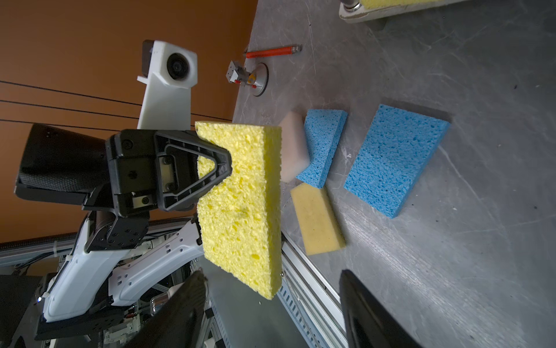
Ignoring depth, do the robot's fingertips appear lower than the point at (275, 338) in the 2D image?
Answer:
no
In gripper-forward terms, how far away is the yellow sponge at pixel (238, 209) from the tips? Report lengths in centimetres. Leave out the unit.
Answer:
4.8
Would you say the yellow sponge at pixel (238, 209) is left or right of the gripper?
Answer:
left
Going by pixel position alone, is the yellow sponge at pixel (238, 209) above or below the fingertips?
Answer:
above
